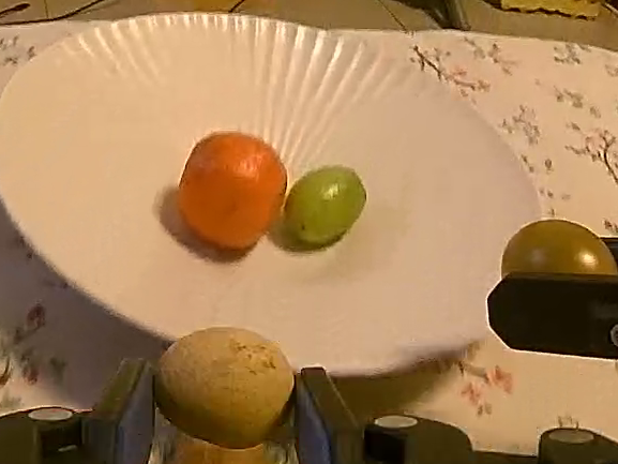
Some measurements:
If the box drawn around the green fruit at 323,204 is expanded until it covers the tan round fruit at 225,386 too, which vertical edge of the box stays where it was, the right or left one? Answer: right
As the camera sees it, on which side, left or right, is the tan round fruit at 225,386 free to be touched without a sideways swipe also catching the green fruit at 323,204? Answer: left
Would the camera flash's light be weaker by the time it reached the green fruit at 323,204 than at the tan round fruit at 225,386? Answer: yes
